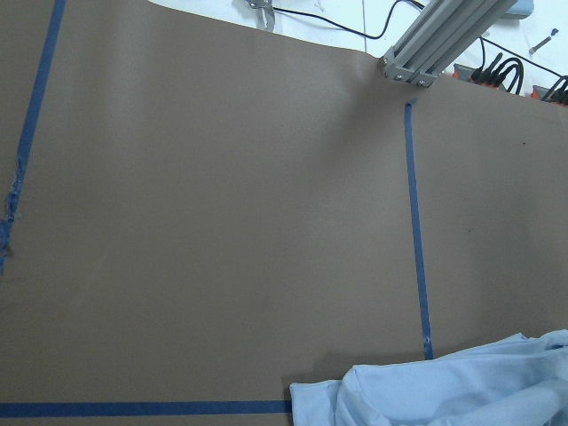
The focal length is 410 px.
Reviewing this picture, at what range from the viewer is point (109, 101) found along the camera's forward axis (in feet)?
1.304

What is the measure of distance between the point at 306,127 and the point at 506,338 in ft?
1.052

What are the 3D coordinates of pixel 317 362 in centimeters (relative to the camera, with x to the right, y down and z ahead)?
(3.1, 13.7, 38.4)

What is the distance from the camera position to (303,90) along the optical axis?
0.473 metres

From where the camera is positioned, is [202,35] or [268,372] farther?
[202,35]

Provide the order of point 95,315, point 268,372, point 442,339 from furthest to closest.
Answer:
point 442,339, point 268,372, point 95,315

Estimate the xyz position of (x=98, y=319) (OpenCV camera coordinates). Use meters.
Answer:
(-0.153, 0.085, 0.340)

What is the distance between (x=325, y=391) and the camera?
37.4 cm

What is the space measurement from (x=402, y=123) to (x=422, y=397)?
0.306 metres

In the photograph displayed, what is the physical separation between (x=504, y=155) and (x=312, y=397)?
39.5 centimetres

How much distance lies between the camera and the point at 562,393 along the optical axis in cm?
45.1

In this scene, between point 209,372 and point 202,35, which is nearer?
point 209,372

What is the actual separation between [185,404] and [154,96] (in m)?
0.289

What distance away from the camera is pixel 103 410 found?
32.2 centimetres

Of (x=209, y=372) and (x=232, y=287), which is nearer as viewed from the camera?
(x=209, y=372)

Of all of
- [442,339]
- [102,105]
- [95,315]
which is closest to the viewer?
[95,315]

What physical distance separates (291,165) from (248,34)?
0.541 ft

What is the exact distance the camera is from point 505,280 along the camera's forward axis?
47.9 cm

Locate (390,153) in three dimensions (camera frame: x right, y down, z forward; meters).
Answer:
(0.125, -0.073, 0.485)

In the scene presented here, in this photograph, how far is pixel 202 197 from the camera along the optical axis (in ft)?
1.306

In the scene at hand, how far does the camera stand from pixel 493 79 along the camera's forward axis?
66.5 centimetres

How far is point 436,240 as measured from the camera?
0.467 meters

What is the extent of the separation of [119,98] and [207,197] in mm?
129
